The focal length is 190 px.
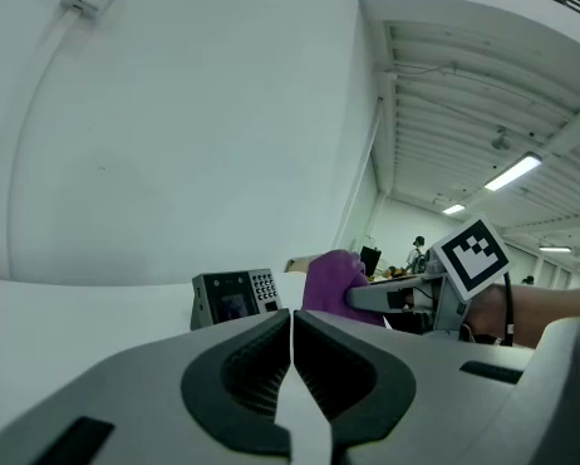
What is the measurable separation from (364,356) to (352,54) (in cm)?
142.6

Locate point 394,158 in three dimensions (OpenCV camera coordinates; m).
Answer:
(2.022, -1.397, 3.224)

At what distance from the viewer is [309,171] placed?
93.5 centimetres

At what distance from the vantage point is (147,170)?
0.331 metres

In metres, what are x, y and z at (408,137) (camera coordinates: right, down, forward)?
(1.796, -1.413, 2.392)

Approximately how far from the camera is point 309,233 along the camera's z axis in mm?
1242

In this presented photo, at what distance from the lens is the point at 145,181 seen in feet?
1.100

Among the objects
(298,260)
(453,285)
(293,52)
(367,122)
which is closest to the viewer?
(453,285)

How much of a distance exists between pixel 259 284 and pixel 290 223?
64.2 cm

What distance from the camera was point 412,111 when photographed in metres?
1.834

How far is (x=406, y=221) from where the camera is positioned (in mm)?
4143

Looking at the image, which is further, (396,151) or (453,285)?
(396,151)

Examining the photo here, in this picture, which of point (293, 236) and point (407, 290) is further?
point (293, 236)

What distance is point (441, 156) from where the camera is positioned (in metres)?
2.415

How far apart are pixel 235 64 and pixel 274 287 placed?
56.1 cm

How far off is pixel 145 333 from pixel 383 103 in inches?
97.64

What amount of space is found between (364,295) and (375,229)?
4570mm

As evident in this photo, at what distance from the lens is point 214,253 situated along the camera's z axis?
0.588 metres

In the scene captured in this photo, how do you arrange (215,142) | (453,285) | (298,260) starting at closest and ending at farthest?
(453,285)
(215,142)
(298,260)

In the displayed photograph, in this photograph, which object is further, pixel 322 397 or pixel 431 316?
pixel 431 316

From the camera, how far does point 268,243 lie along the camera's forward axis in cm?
85.1

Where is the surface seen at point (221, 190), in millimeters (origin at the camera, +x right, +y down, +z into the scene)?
(-200, -122, 525)

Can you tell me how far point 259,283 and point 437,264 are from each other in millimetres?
278
